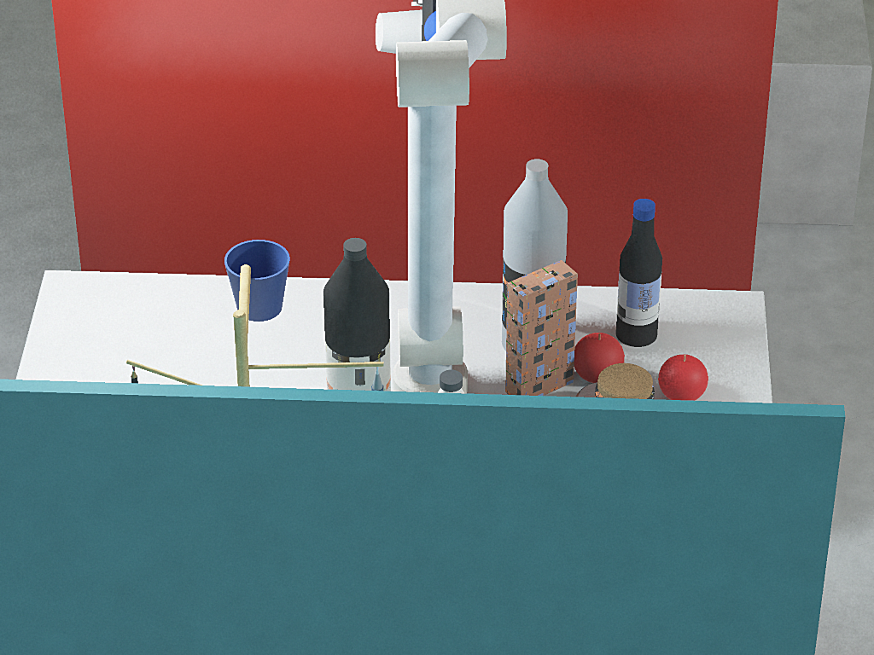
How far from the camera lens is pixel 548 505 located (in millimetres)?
2985

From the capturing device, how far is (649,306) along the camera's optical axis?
12.188ft

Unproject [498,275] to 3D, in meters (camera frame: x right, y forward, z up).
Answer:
(0.098, 4.232, 0.083)

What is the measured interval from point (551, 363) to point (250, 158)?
0.719 meters

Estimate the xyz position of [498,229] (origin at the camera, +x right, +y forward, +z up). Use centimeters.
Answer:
(9.8, 417.3, 15.5)

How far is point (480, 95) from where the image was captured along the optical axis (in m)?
4.012

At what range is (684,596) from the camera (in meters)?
3.067

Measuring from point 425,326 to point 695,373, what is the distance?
15.06 inches

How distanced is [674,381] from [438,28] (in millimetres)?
608

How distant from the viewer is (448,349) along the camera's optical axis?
3592 mm

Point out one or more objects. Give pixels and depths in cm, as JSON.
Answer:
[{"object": "cup", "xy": [263, 276], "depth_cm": 349.4}]

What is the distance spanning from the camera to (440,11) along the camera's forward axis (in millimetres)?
3381

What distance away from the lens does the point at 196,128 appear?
4.077 meters

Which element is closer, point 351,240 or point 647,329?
point 351,240

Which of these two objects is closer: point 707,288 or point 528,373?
point 528,373

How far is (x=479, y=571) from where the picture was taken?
3058 millimetres

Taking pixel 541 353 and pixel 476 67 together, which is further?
pixel 476 67

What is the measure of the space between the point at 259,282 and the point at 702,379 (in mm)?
649
